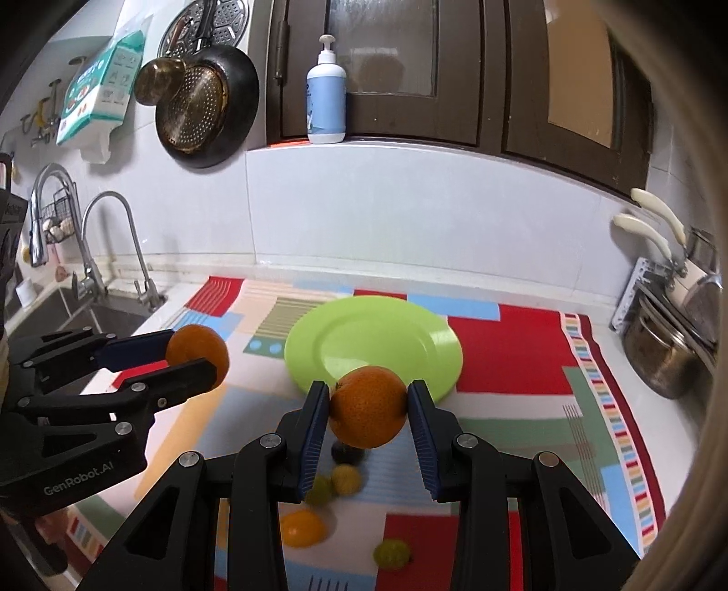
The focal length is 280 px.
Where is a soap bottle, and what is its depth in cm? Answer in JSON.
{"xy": [327, 78], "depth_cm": 29.4}
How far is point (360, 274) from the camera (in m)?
0.45
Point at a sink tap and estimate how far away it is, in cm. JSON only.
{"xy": [150, 296], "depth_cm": 43.2}
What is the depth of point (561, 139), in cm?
32.8
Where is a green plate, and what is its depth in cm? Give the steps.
Position in the image: (342, 335)
Endpoints: (286, 339), (461, 352)
Size in the image = √((461 - 286)² + (352 - 339)²) = 175 px
Physical size ≈ 22.1 cm
Distance from the camera = focal length · physical size / size in the image = 280 · 22.1 / 175 = 35.4 cm
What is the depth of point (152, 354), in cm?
13.0
